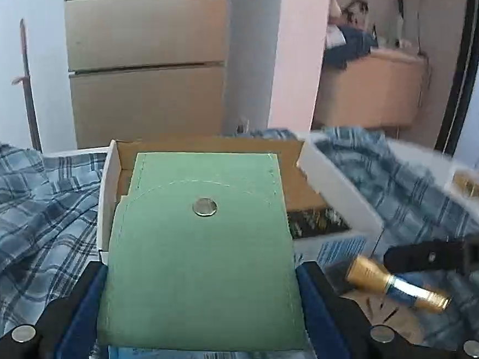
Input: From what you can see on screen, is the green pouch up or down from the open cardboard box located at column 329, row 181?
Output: Down
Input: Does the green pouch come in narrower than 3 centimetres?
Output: Nope
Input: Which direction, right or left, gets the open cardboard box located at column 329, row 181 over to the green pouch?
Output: Left
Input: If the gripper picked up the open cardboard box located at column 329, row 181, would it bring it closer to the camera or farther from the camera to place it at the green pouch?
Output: Closer
